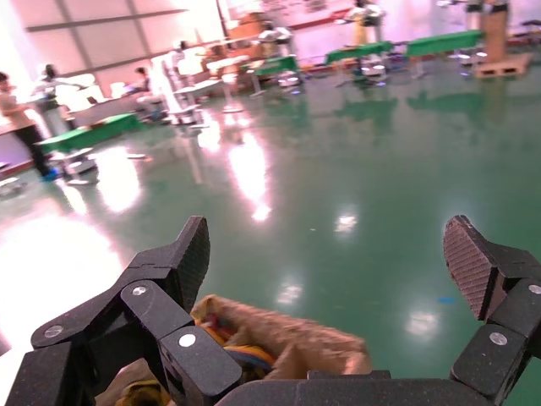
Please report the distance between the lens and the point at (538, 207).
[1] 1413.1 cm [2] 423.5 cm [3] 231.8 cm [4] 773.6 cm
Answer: [3] 231.8 cm
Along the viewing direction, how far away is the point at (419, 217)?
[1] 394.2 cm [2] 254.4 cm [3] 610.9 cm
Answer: [2] 254.4 cm
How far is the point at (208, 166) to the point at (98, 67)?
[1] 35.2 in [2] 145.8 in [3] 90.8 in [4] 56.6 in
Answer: [2] 145.8 in
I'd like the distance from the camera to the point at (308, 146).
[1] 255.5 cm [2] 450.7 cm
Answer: [2] 450.7 cm
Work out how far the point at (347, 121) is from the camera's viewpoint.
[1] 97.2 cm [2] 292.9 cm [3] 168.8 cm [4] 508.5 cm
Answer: [4] 508.5 cm
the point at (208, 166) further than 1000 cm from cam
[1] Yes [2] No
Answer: [2] No
